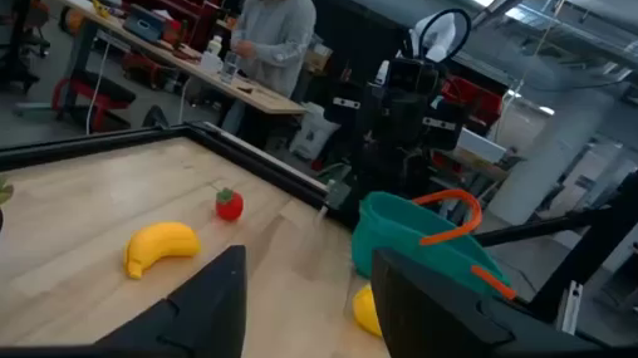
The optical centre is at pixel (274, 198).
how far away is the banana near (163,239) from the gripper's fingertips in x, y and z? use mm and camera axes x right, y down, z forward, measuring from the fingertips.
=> (-117, 20, 284)
